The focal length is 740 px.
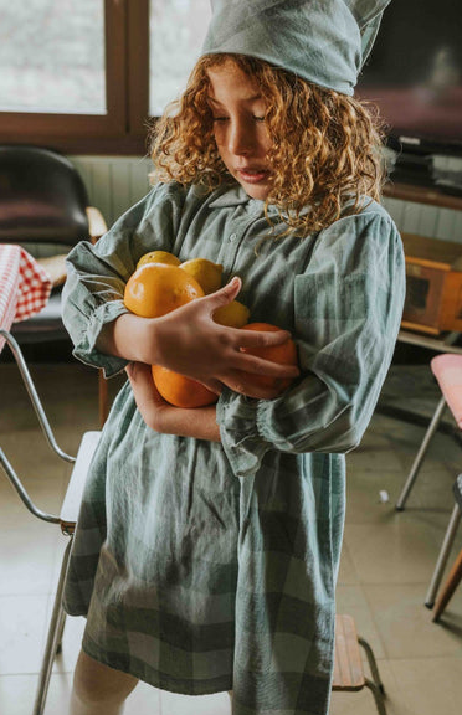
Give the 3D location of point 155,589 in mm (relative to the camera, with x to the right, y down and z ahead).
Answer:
(-100, 308, 983)

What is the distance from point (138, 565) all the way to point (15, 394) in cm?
195

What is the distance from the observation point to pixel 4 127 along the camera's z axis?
284 centimetres

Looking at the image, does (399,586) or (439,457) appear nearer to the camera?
(399,586)

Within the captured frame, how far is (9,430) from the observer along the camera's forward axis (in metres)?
2.56

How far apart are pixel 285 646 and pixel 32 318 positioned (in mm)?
1593

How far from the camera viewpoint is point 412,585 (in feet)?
6.49

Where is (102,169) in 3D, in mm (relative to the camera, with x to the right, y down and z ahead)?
(-517, -757, 2969)

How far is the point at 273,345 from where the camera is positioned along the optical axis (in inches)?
30.5

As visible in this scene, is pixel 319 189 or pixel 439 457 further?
pixel 439 457

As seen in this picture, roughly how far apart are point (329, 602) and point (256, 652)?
0.38 ft

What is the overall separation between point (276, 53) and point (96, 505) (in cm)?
65

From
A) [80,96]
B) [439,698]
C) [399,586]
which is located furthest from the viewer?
[80,96]

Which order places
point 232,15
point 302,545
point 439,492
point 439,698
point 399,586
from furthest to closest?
point 439,492, point 399,586, point 439,698, point 302,545, point 232,15

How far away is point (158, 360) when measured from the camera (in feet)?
2.58

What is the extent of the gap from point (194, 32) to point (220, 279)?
236cm

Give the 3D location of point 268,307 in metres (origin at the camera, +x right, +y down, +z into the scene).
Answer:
(0.04, -0.06, 0.86)

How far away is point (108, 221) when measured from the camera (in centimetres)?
305

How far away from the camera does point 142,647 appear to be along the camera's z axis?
103 centimetres

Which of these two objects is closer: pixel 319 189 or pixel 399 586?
pixel 319 189

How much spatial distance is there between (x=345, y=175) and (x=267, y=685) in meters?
0.66

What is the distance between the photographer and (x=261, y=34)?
739mm

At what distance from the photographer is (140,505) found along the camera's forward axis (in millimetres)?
981
